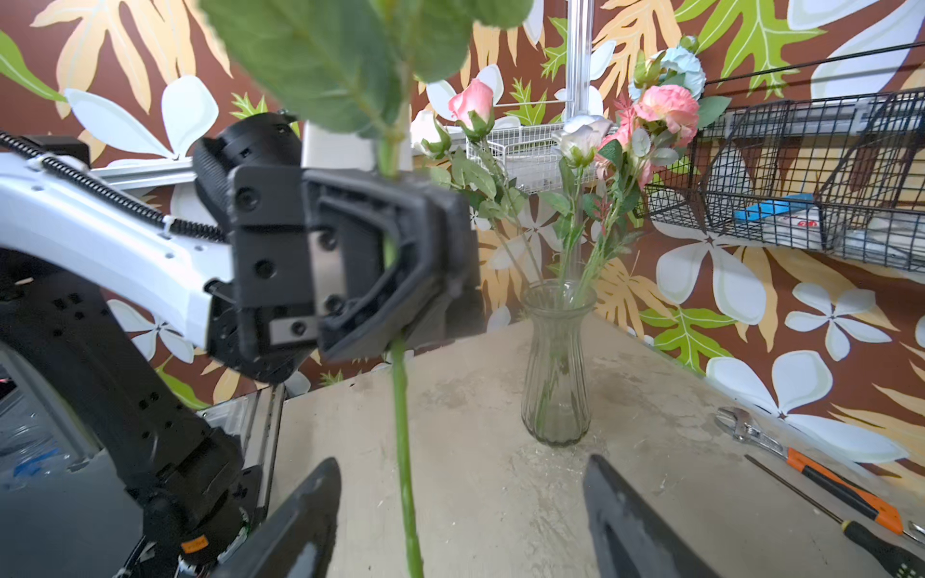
1. Laying a cloth over one half of the frame, right or left, which half leaves the pink flower at <666, 103> covered?
right
2. If the photo is rotated 90 degrees clockwise, which ends up farther right: the vase or the pink flower at <666, 103>?
the pink flower
3. Which of the image's two halves, left or right, should you print if you want the pink flower at <666, 103> out of the print?
left
